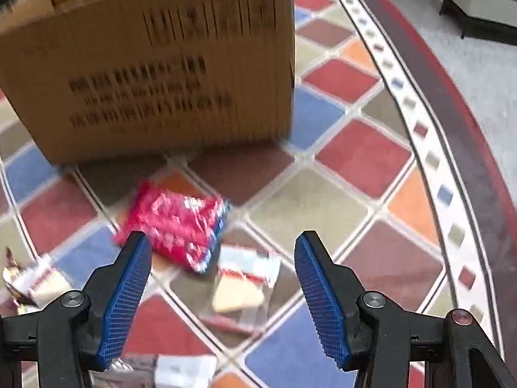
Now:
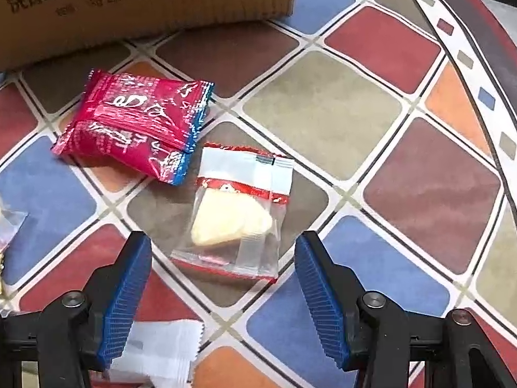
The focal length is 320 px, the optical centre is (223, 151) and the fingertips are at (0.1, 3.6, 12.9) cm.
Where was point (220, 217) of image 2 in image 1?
[231, 293]
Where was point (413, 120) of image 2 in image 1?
[374, 222]
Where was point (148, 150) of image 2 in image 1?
[183, 247]
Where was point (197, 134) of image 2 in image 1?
[218, 236]
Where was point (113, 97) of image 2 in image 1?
[158, 208]
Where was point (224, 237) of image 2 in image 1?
[233, 307]
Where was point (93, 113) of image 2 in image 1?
[144, 219]
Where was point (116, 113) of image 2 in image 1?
[161, 220]
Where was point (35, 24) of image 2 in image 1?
[91, 136]
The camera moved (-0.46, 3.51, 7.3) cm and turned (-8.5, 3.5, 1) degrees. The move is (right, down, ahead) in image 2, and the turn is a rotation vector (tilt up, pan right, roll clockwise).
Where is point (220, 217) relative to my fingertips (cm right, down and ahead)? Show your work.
Match in image 1: (231, 293)
Lens distortion: too large to triangulate
Depth by eye: about 12.6 cm
Right of the camera = (x - centre x) * depth / focal length = (220 - 223) * 12.6 / 320 = -0.1 cm
Down from the camera = (y - centre y) * depth / focal length = (217 - 151) * 12.6 / 320 = 2.6 cm
From the fingertips = (right, down, depth) - fingertips = (-0.1, 2.6, 12.6) - (0.1, 3.6, 12.9) = (-0.2, -1.0, -0.3) cm
Is that point where the fingertips would close? maybe
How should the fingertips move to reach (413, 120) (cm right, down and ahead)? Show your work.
Match in image 1: (374, 222)
Lens distortion: too large to triangulate
Depth by eye: about 15.2 cm
Right of the camera: about 10.3 cm
Down from the camera: about -1.7 cm
From the fingertips = (right, down, depth) - fingertips = (10.3, -1.7, 15.2) - (0.1, 3.6, 12.9) = (10.2, -5.3, 2.3) cm
Is that point where the fingertips would close? no
